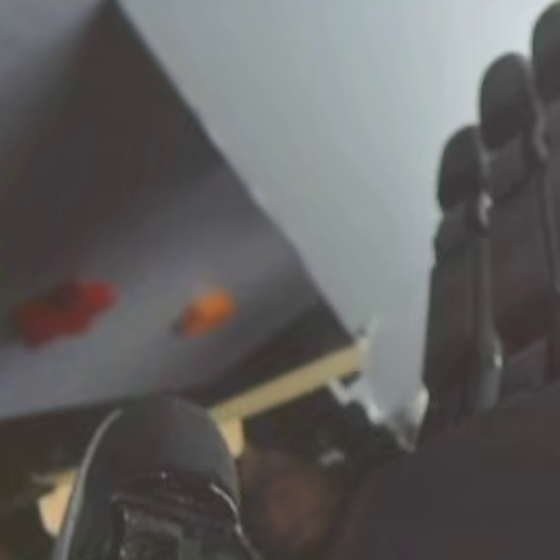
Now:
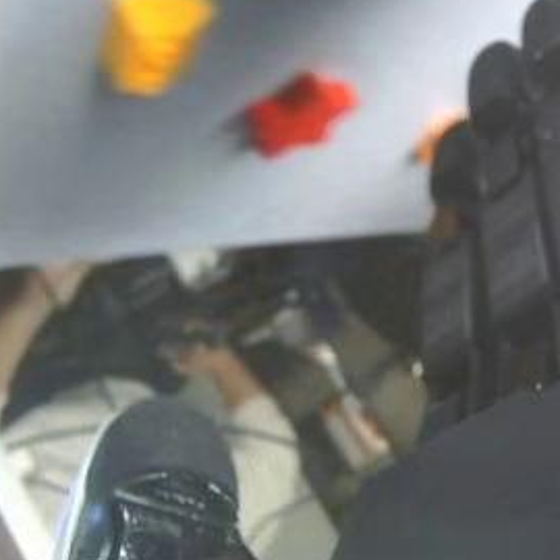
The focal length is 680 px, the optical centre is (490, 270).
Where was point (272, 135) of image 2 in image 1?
[38, 330]
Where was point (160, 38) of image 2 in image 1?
out of view
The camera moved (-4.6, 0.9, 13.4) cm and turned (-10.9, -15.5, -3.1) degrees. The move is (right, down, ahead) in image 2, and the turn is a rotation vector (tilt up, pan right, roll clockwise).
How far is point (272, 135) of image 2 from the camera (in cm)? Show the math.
Same point in image 1: (38, 330)
Lens distortion: small
Without the rotation = (38, 330) rotated by (10.9, 15.5, 3.1) degrees = (268, 183)
Shift in y = 183 − 135 = 48 px
Pixels from centre = 183 − 270 = -87 px
Depth = (focal length × move down − pixels from centre × move ahead) / shift = (680 × 0.9 − (-87) × 13.4) / 48 = (612 − (-1165.8)) / 48 = 1777.8 / 48 = 37.0 cm
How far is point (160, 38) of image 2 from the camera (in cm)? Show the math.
Same point in image 1: out of view, so can't triangulate
Estimated depth ≈ 23.9 cm
